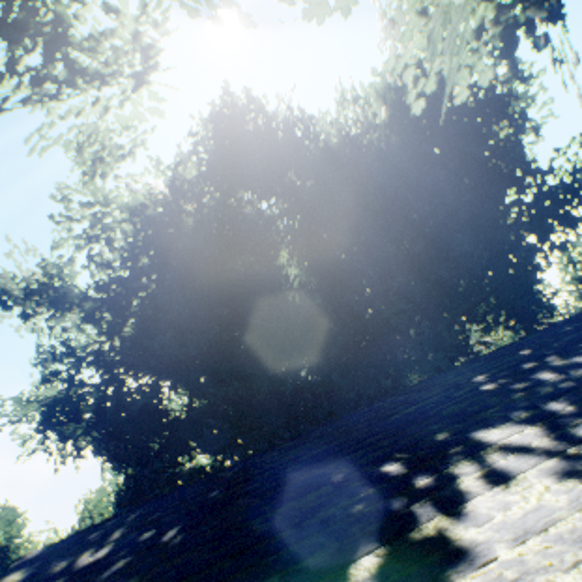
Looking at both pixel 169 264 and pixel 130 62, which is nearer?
pixel 130 62

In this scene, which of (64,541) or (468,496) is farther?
(64,541)

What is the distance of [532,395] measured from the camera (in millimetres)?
5149

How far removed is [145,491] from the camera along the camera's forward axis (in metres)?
23.9

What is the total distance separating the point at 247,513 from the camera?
4.74 metres

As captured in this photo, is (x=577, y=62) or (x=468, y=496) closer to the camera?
(x=468, y=496)

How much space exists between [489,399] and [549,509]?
10.5 feet

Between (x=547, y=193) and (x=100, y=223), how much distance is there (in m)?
17.0

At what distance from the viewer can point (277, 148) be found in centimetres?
2399

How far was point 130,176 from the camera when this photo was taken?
2538 cm

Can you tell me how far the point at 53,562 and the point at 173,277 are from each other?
61.5 ft

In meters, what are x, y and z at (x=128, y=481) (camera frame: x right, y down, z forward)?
(-7.76, 9.14, 27.39)

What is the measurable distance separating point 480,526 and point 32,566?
17.4ft

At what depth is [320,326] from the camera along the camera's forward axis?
74.0ft

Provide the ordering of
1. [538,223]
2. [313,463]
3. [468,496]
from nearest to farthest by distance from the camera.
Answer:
1. [468,496]
2. [313,463]
3. [538,223]

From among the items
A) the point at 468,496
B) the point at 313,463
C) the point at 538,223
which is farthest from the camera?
the point at 538,223

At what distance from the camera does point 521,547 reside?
2329 mm

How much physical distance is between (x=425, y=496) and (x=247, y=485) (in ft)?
9.61

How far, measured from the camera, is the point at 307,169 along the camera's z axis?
21.0m

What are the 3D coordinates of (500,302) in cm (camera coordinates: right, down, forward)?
(952, 70, 2742)

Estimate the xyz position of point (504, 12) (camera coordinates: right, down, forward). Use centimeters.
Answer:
(288, -361, 891)

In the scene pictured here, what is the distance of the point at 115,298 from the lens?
23.8 m

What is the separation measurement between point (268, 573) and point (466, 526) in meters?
1.15
